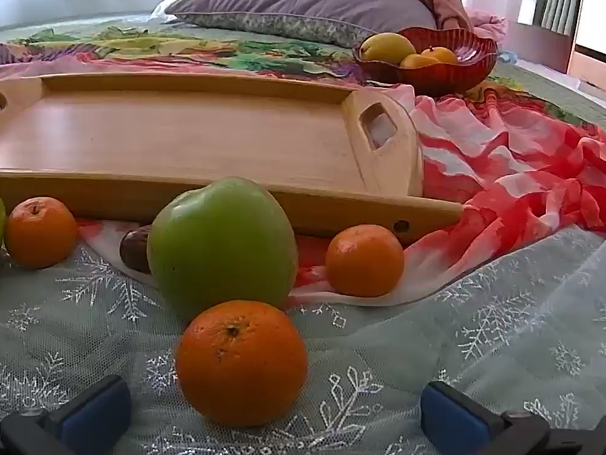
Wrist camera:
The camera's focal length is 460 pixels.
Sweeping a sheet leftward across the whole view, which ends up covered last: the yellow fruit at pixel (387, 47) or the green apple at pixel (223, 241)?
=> The green apple
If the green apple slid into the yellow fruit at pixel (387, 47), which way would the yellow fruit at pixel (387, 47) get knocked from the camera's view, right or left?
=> Right
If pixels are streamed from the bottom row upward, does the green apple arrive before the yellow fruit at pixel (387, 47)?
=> Yes
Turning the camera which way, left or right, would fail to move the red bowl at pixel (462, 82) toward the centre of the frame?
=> Left
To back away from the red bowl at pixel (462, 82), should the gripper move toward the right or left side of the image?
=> Left
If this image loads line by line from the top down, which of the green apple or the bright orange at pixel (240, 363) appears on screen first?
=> The green apple
